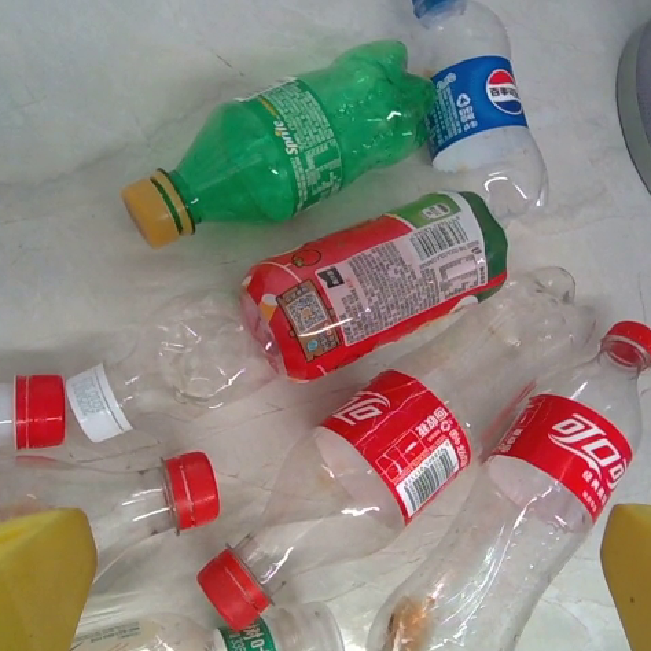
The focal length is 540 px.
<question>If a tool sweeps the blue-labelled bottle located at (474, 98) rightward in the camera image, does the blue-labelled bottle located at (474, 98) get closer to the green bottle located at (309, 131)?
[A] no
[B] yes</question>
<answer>[A] no</answer>
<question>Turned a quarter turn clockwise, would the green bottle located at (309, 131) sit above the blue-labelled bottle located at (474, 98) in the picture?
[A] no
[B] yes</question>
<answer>[B] yes</answer>
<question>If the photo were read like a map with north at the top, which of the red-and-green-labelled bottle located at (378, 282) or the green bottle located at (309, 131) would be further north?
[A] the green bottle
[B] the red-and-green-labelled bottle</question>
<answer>[A] the green bottle</answer>
